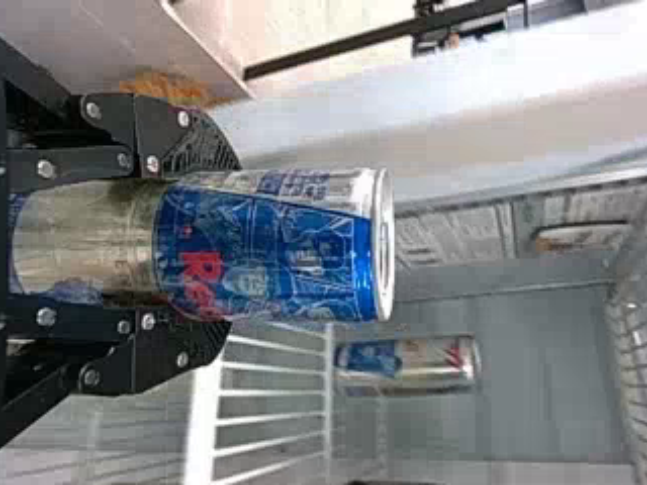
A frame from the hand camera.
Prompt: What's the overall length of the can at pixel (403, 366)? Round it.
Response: 13 cm

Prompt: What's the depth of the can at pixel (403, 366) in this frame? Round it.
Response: 39 cm

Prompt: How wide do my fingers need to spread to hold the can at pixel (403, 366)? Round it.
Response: 5 cm

